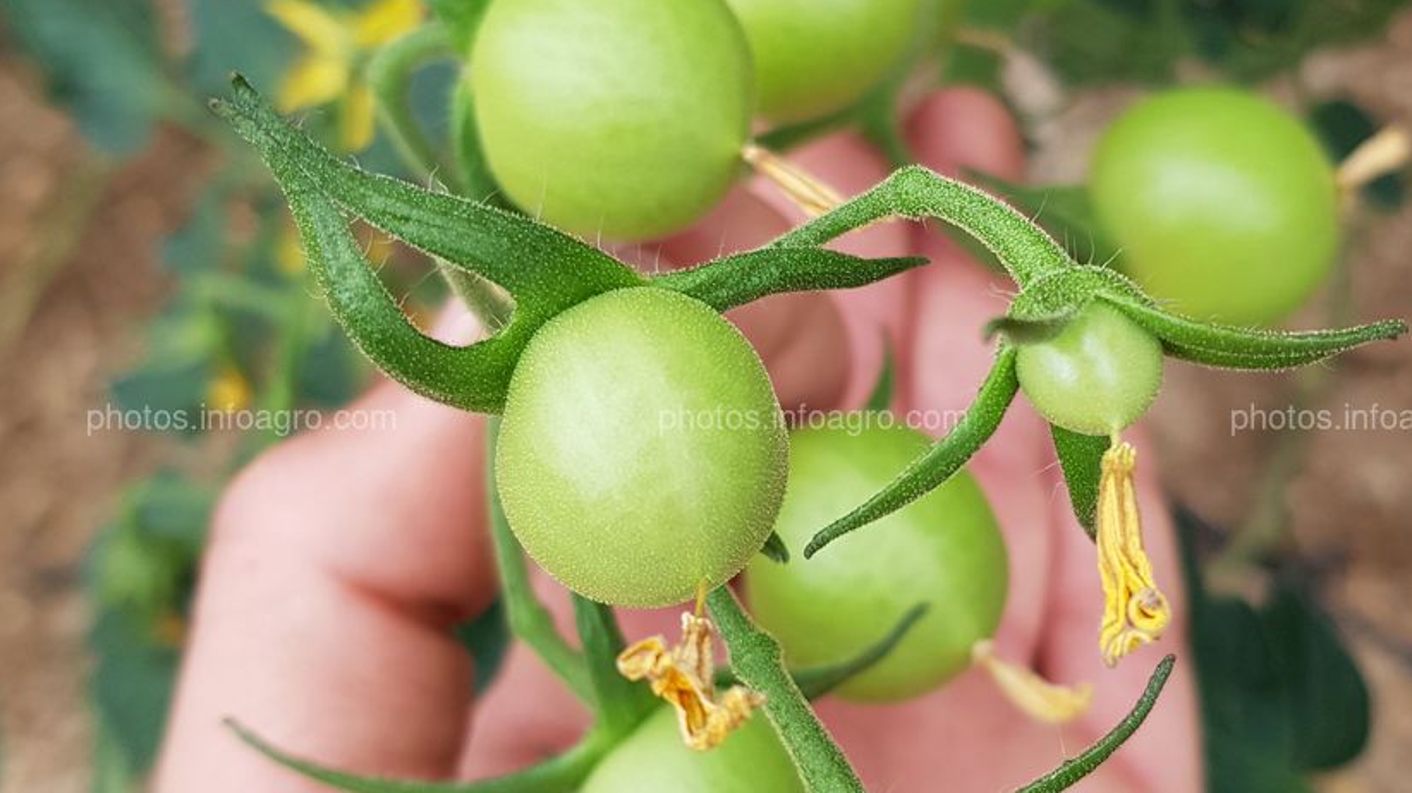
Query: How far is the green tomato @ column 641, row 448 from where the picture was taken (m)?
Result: 0.182 m
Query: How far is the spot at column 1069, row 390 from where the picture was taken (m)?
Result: 0.176 m
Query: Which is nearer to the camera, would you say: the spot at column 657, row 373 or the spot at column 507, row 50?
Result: the spot at column 657, row 373
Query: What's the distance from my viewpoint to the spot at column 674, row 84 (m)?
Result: 0.218 m
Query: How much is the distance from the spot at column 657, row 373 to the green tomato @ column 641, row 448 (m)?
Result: 0.006 m
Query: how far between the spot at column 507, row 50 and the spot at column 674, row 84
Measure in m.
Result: 0.015 m
